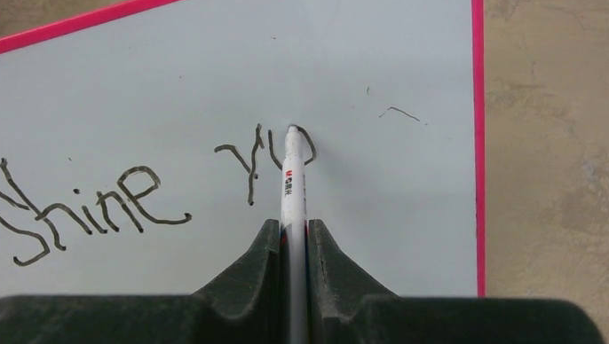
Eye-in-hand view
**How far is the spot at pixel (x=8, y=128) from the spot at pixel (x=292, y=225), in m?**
0.146

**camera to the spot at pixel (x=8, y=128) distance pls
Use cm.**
17.7

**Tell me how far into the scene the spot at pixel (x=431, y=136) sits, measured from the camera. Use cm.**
21.0

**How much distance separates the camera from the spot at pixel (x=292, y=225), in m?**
0.134

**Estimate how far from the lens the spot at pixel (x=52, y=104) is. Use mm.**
176

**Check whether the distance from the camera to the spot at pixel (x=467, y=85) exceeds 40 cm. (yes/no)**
no

